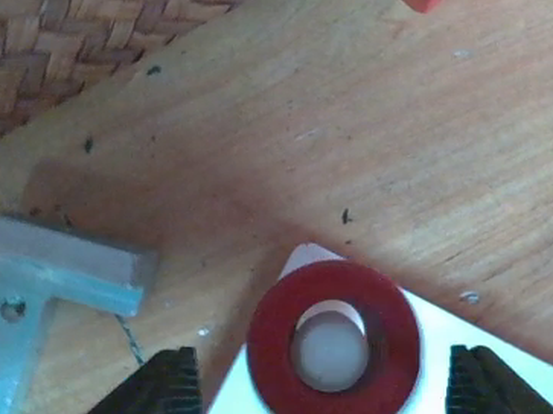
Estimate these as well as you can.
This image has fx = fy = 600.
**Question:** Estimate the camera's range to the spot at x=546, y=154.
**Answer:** Looks like 0.179 metres.

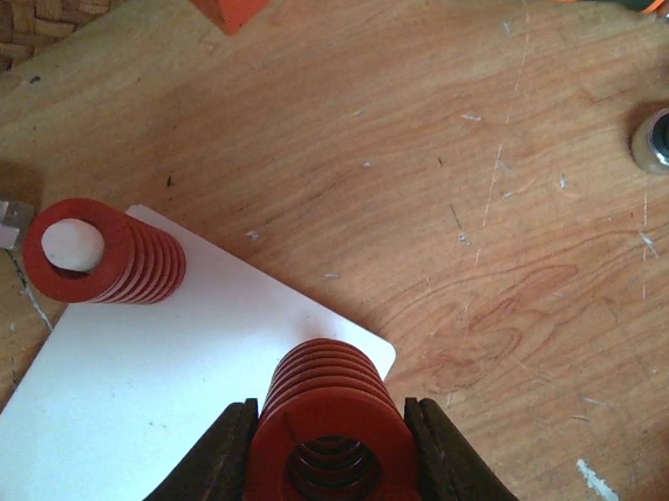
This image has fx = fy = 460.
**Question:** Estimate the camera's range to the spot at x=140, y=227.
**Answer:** Looks like 0.141 metres.

